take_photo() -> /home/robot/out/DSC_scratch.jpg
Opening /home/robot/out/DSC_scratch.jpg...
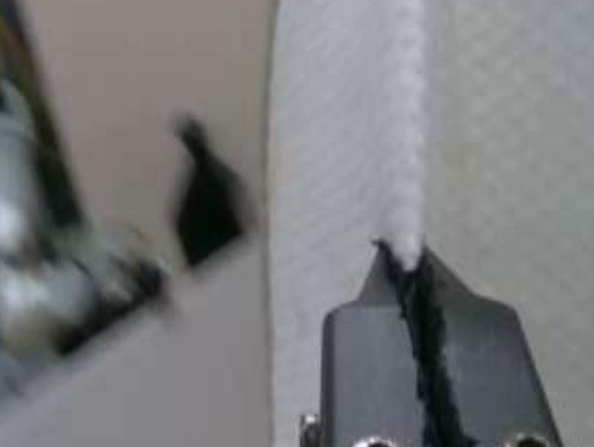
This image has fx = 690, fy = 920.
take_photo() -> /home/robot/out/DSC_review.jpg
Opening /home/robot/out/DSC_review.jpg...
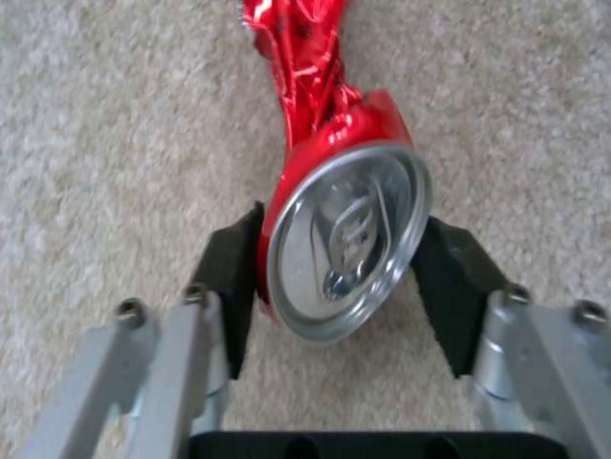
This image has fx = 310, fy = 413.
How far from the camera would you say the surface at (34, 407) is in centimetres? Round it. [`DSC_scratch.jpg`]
86 cm.
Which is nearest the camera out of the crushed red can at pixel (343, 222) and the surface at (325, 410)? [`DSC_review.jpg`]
The crushed red can at pixel (343, 222).
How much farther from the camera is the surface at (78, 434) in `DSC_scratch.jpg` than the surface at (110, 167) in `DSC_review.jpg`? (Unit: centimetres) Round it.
74 cm.
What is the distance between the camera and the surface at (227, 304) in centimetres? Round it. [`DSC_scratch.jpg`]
113 cm.
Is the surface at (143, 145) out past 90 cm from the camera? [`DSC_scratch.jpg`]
Yes.
